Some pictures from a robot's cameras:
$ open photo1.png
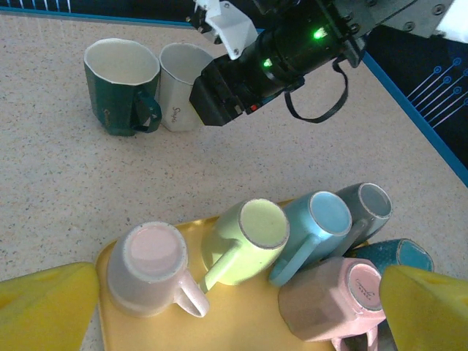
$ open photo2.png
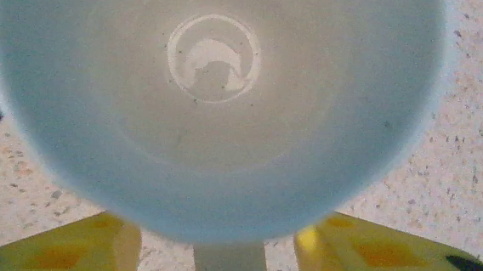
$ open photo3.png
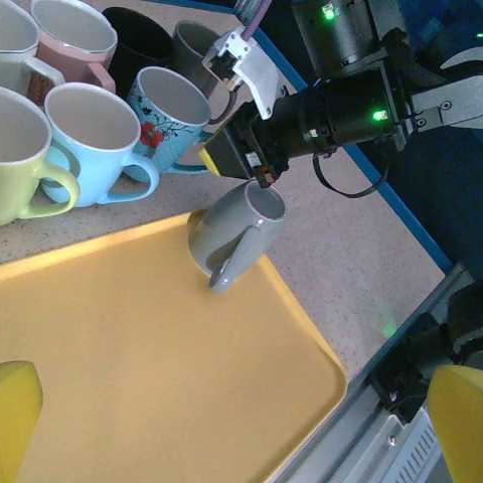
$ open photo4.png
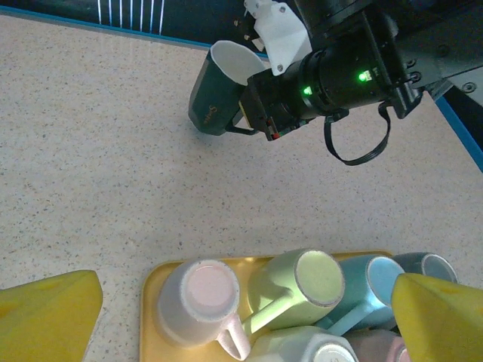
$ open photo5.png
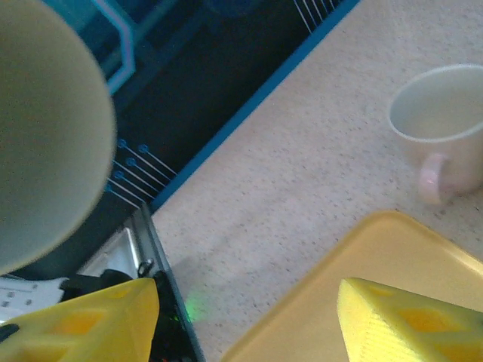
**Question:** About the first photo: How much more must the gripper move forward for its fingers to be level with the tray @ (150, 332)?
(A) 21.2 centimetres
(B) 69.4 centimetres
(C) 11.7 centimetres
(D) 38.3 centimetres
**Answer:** (C) 11.7 centimetres

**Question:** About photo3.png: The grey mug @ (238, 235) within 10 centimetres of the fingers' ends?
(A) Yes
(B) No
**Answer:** (B) No

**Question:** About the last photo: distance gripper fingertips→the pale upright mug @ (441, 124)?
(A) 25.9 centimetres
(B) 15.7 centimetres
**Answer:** (A) 25.9 centimetres

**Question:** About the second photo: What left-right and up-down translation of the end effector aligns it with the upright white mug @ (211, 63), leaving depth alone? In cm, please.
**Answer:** left: 0.2 centimetres / up: 1.7 centimetres

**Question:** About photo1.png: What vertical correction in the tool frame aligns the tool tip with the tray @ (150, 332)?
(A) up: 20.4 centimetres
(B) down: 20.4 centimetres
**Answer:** (B) down: 20.4 centimetres

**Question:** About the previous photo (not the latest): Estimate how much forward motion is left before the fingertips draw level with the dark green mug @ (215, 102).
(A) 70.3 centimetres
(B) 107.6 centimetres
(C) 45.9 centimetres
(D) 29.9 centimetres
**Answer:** (D) 29.9 centimetres

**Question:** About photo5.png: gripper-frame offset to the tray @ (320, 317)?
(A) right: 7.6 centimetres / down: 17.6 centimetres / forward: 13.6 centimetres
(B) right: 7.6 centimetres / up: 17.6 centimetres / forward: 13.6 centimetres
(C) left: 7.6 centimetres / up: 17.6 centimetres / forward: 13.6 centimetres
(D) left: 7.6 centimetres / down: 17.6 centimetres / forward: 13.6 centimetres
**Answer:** (A) right: 7.6 centimetres / down: 17.6 centimetres / forward: 13.6 centimetres

